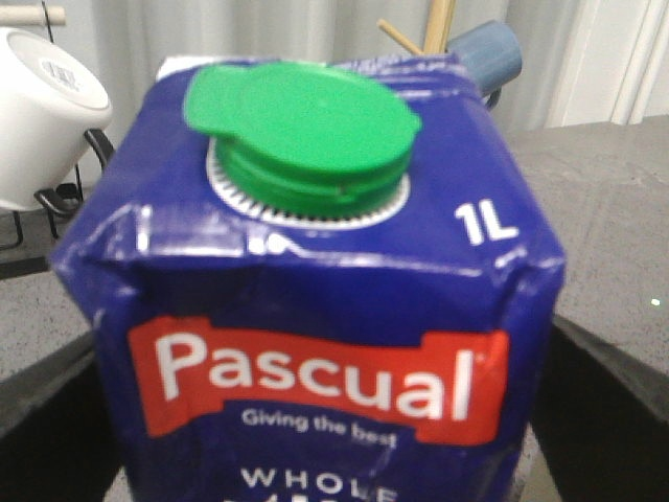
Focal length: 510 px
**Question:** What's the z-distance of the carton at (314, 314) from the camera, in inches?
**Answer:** 2.4 in.

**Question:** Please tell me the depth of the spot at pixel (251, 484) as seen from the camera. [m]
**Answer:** 0.076 m.

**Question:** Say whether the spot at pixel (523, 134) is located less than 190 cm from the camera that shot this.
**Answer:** Yes.

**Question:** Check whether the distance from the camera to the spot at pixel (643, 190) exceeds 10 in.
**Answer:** Yes.

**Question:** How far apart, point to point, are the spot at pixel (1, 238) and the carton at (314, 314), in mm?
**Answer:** 430 mm.

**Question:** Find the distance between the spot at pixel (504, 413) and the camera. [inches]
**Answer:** 2.7 in.

